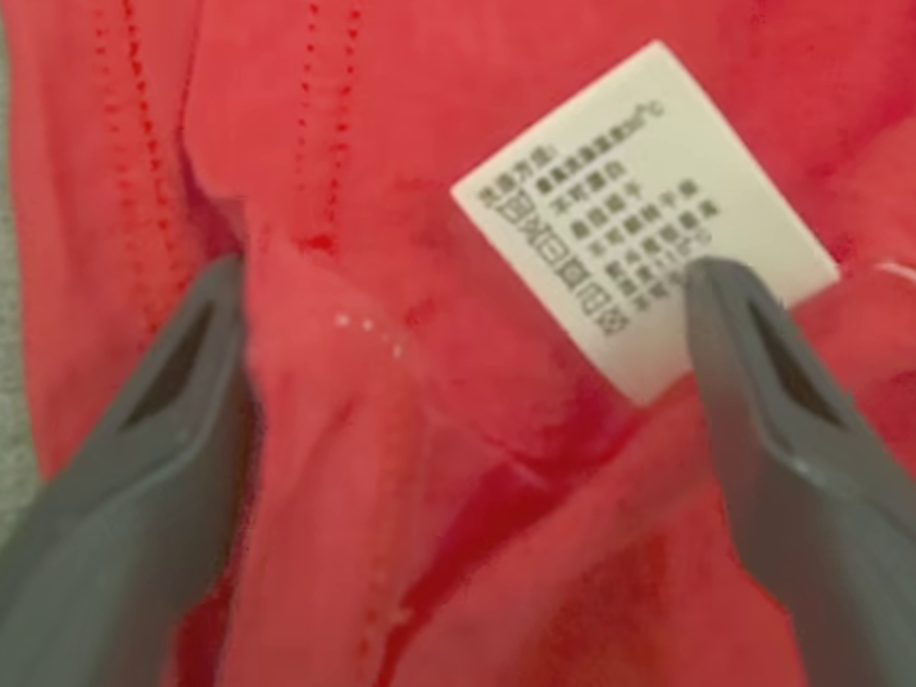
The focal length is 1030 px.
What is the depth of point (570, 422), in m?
0.114
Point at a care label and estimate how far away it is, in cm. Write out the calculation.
Position in the image: (642, 203)
Edges: (545, 308), (750, 152)
Span in the image = √((750 − 545)² + (308 − 152)²) = 258 px
True span ≈ 2.7 cm
Depth = focal length × true span ÷ span in the image = 1030 × 2.7 ÷ 258 = 10.8 cm
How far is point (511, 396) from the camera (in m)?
0.114
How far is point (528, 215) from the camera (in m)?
0.109
